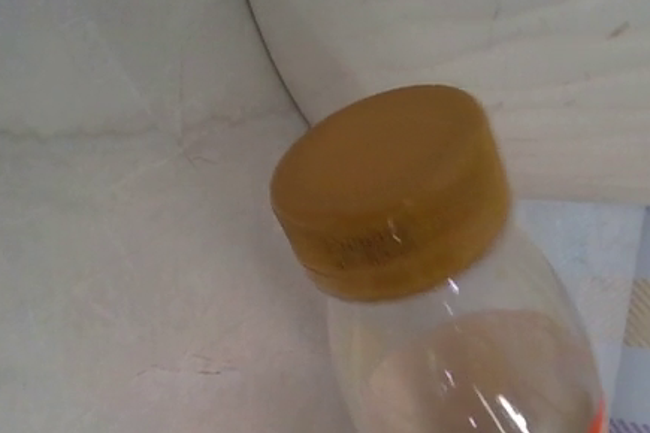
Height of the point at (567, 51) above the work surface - 3.7 inches
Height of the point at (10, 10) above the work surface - 0.0 inches
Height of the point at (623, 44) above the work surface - 4.2 inches
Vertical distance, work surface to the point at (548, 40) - 3.6 inches
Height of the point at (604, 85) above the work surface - 4.0 inches
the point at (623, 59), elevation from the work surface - 4.2 inches
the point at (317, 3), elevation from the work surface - 1.1 inches
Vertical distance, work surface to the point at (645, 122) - 4.3 inches
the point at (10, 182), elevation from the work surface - 0.0 inches
